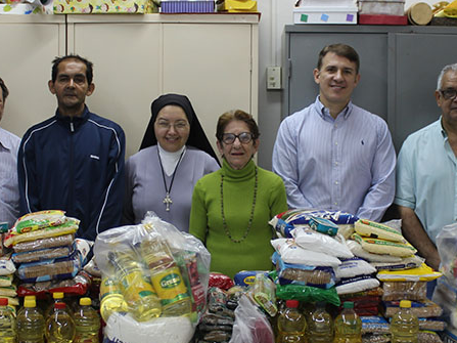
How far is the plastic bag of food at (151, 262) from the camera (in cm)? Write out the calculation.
Edges: (93, 259), (210, 259)
Physical size ≈ 31.9 cm
Apparent size = 210 - 93 = 117 px
Focal length ≈ 670 px
Depth = focal length * physical size / apparent size = 670 * 31.9 / 117 = 182.7 cm
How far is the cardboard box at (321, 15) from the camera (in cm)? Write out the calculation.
Edges: (293, 15), (356, 17)
Physical size ≈ 37.2 cm
Apparent size = sqrt((356 - 293)^2 + (17 - 15)^2) = 63 px
Depth = focal length * physical size / apparent size = 670 * 37.2 / 63 = 395.6 cm
